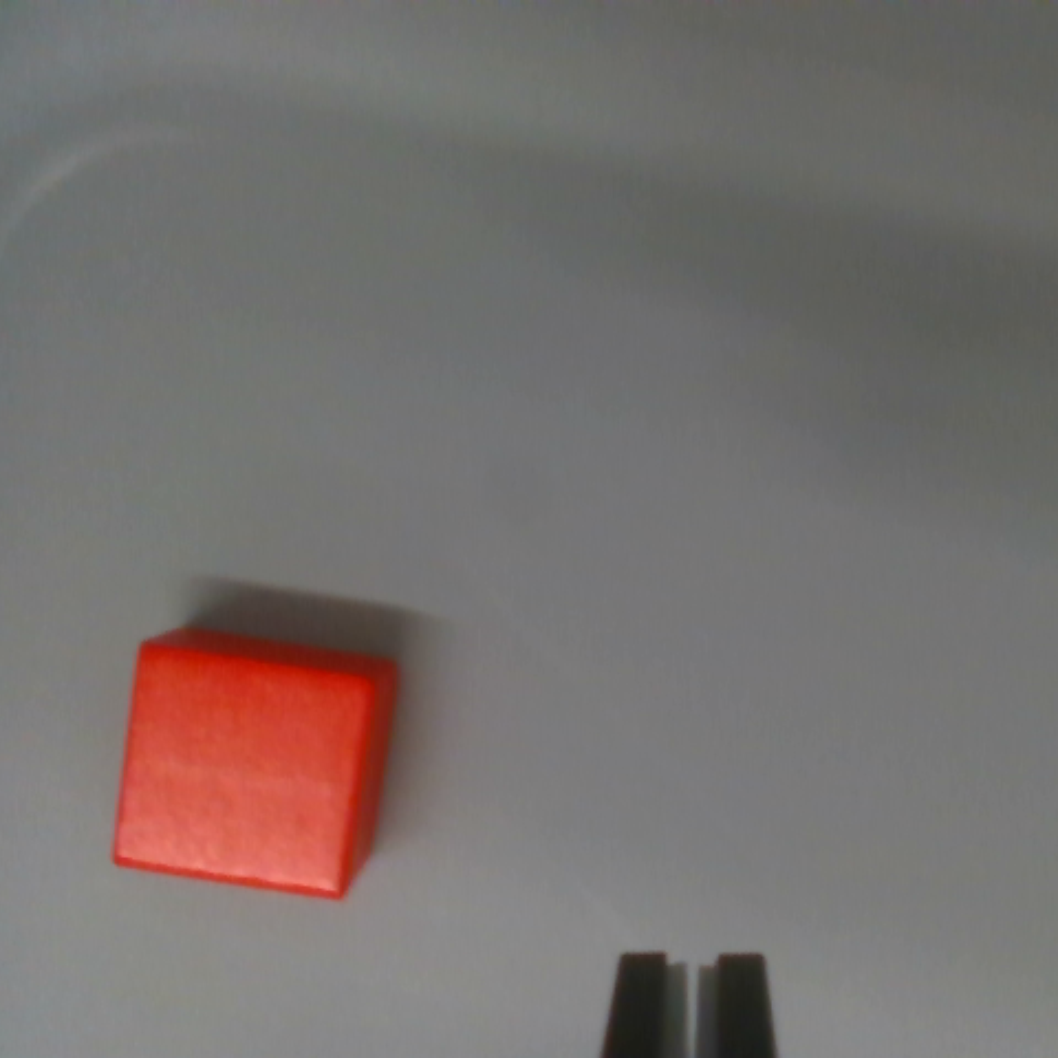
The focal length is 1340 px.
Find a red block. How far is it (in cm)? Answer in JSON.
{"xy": [252, 761], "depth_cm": 25.7}
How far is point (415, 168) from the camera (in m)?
0.270
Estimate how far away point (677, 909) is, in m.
0.279
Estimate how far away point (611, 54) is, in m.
0.268
